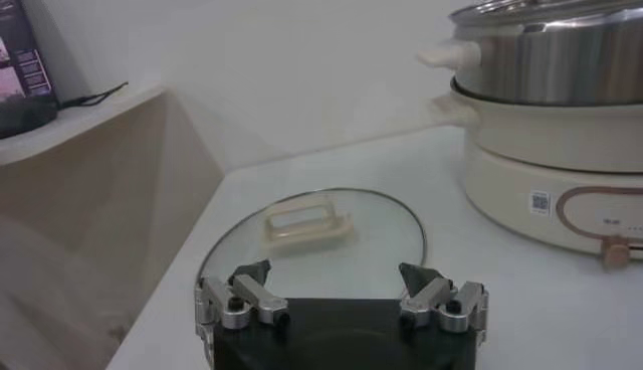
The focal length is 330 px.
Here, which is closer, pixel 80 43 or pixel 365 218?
pixel 365 218

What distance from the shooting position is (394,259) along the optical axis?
0.362 metres

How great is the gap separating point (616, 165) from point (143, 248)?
920mm

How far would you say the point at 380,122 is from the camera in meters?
0.664

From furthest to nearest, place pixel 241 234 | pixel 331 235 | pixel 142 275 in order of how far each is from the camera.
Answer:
pixel 142 275, pixel 241 234, pixel 331 235

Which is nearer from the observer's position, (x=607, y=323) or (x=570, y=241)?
(x=607, y=323)

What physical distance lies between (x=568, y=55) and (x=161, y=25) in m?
0.635

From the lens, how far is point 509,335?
10.33 inches

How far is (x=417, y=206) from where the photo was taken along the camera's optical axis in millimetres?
441

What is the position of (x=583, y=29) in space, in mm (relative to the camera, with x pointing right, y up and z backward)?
(179, 107, -225)

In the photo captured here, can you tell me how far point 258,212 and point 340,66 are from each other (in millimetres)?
315

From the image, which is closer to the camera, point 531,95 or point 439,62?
point 531,95

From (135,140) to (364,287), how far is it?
24.16 inches

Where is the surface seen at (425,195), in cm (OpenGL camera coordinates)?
(14.3, -1.3, -45.9)

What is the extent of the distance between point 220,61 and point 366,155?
0.329 m

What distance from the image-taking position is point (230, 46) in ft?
2.017

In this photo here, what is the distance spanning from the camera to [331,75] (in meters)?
0.629

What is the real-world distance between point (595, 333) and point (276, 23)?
60.5 centimetres

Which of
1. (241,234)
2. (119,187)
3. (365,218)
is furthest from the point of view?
(119,187)

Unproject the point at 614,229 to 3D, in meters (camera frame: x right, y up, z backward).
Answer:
(0.245, -0.036, -0.275)

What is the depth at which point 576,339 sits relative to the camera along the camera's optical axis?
0.248 metres

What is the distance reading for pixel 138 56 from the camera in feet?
2.072

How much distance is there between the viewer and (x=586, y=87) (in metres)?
0.238
